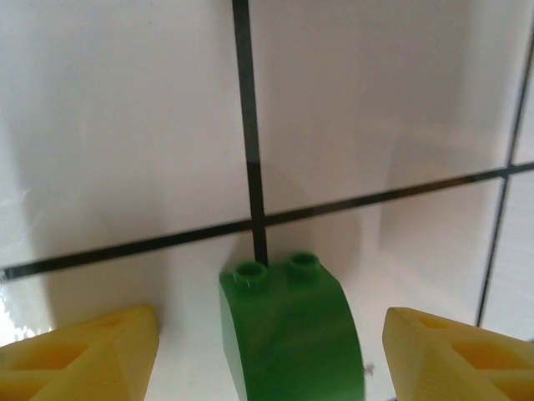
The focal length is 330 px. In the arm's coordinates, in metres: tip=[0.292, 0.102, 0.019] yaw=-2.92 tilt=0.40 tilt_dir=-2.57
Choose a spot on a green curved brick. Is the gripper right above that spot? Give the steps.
Green curved brick: at (293, 342)
Going straight down, the gripper lands at: (270, 322)
Offset right in the image ≈ 0.000 m
Offset up in the image ≈ 0.004 m
Image right, in the arm's axes = (cos(yaw), sin(yaw)) = (cos(-2.92), sin(-2.92)) = (-0.976, -0.220)
Image up, in the arm's axes = (-sin(yaw), cos(yaw)) = (0.220, -0.976)
Move = offset right · image right + offset up · image up = 0.000 · (-0.976, -0.220) + 0.004 · (0.220, -0.976) = (0.001, -0.004) m
New position = tip + move = (0.292, 0.102) + (0.001, -0.004) = (0.293, 0.098) m
Distance to move = √(0.001² + (-0.004)²) = 0.004 m
Lined up (within 0.02 m)? 0.004 < 0.02, so yes
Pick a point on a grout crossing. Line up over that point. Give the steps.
Grout crossing: at (254, 221)
Going straight down, the gripper lands at: (270, 322)
Offset right in the image ≈ -0.001 m
Offset up in the image ≈ 0.027 m
Image right, in the arm's axes = (cos(yaw), sin(yaw)) = (cos(-2.92), sin(-2.92)) = (-0.976, -0.220)
Image up, in the arm's axes = (-sin(yaw), cos(yaw)) = (0.220, -0.976)
Move = offset right · image right + offset up · image up = -0.001 · (-0.976, -0.220) + 0.027 · (0.220, -0.976) = (0.007, -0.026) m
New position = tip + move = (0.292, 0.102) + (0.007, -0.026) = (0.299, 0.076) m
Distance to move = √(0.007² + (-0.026)²) = 0.027 m
Lined up to begin with (within 0.02 m)? 0.027 ≥ 0.02, so no
